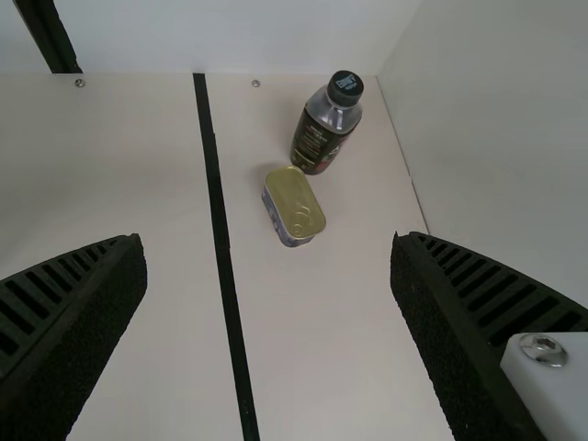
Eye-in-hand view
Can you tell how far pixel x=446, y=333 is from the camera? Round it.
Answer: Around 7 cm
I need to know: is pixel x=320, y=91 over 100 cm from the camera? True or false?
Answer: False
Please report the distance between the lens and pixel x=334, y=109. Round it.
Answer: Around 42 cm
